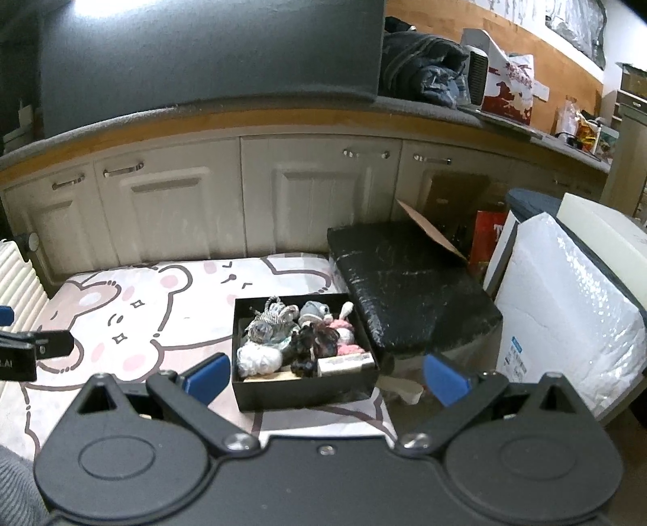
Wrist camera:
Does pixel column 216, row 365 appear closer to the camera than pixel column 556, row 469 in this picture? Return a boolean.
False
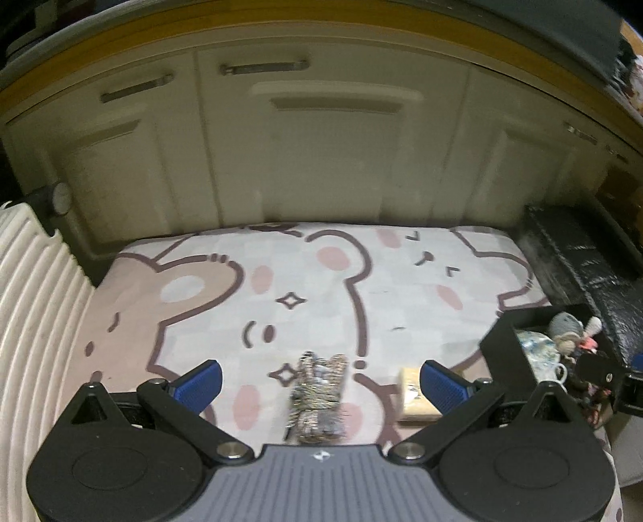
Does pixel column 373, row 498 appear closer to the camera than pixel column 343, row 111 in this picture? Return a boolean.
True
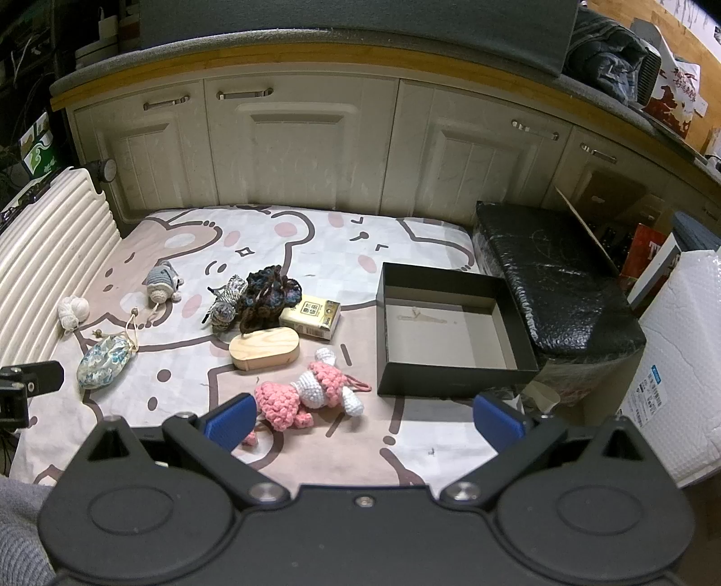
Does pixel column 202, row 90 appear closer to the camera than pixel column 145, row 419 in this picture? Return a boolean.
False
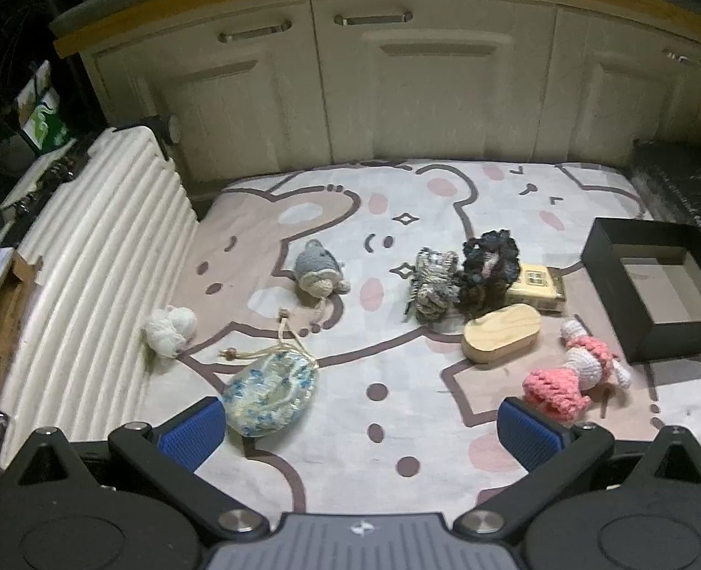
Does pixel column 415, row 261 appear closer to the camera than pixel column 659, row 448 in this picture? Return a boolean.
False
